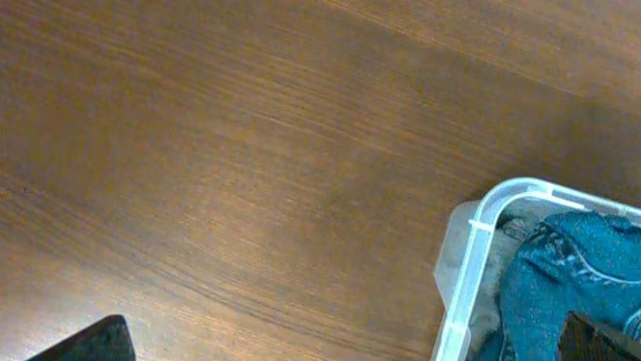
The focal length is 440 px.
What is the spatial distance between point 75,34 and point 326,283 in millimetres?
302

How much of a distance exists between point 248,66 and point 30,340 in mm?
300

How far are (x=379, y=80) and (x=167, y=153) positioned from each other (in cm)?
19.1

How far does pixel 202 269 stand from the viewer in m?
0.381

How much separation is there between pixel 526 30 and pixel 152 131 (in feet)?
1.083

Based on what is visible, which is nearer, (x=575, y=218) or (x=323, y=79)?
(x=575, y=218)

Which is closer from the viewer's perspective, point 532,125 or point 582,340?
point 582,340

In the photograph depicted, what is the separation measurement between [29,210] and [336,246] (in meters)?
0.265

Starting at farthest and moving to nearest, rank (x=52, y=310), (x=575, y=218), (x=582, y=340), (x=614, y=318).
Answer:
(x=52, y=310)
(x=614, y=318)
(x=575, y=218)
(x=582, y=340)

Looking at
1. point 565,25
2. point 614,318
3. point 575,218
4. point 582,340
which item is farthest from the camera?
point 565,25

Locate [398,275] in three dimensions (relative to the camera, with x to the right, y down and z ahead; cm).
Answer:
(6.7, 8.0, 37.0)

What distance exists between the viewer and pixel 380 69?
0.370m

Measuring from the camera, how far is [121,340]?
0.094 metres

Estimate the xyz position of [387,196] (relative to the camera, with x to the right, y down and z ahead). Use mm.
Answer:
(57, 14, 370)

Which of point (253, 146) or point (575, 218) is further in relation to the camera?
point (253, 146)

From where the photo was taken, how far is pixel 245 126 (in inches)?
14.86

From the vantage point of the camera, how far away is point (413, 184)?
0.368 metres

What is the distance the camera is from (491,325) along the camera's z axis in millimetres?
283

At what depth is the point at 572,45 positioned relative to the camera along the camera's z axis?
0.359 m

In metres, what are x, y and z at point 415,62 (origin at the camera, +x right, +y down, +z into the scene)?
(0.081, -0.100, 0.368)

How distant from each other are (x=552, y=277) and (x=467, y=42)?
0.694ft

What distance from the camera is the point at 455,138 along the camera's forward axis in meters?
0.366

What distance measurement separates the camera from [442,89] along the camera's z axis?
366mm
